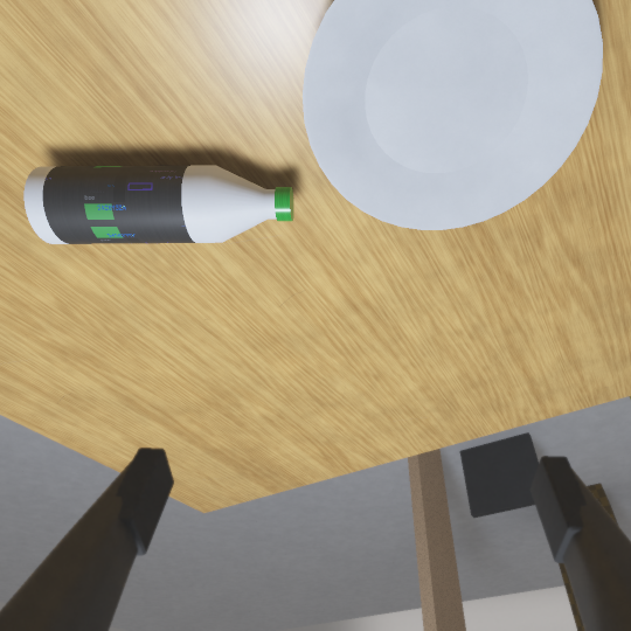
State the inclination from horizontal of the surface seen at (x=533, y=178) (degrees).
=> 26 deg
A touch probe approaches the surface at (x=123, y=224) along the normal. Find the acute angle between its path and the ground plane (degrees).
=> 86 deg
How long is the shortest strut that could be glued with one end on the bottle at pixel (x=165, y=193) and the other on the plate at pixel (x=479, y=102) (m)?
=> 0.031 meters
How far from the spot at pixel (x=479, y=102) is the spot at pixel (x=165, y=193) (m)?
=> 0.268 meters
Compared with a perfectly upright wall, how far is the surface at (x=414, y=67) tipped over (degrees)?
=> 90 deg
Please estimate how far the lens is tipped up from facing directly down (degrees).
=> 46 deg
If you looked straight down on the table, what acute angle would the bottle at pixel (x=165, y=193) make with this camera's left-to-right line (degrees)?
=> 4 deg
